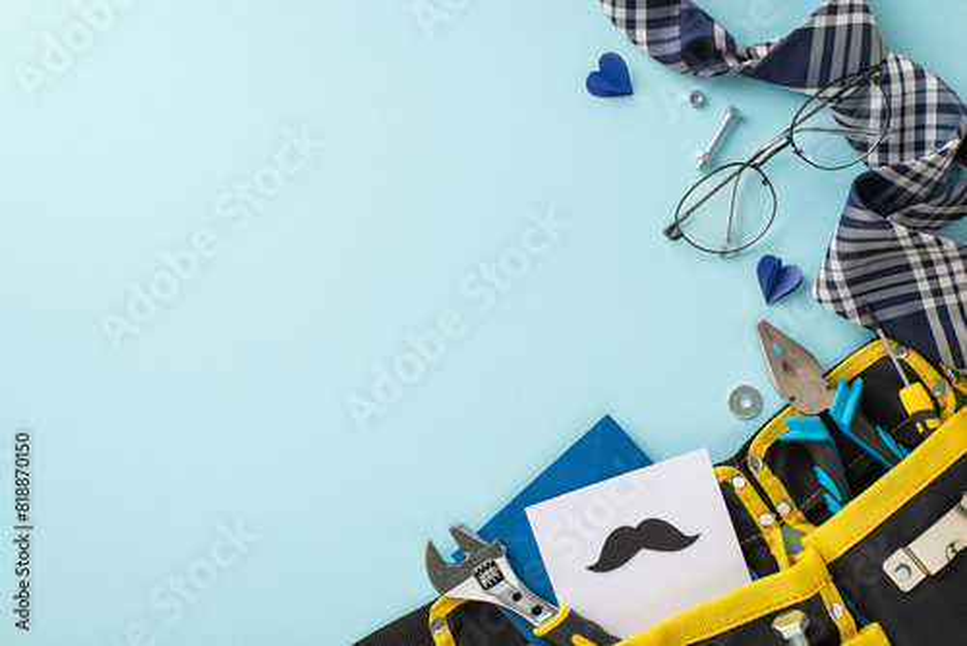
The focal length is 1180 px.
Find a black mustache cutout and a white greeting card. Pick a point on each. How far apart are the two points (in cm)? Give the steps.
Black mustache cutout: pixel (639, 542), depth: about 60.8 cm
White greeting card: pixel (641, 544), depth: about 60.7 cm
Gap in the image plane: about 0.1 cm
Depth gap = 60.8 - 60.7 = 0.1 cm
Straight-line distance = sqrt(gap in the image plane^2 + depth gap^2) = sqrt(0.1^2 + 0.1^2) = 0.1 cm
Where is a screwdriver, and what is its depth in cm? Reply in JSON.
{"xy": [909, 389], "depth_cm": 59.4}
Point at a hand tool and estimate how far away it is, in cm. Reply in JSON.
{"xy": [809, 411], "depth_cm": 60.3}
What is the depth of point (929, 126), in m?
0.615
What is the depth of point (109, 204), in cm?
64.0
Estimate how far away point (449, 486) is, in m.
0.625
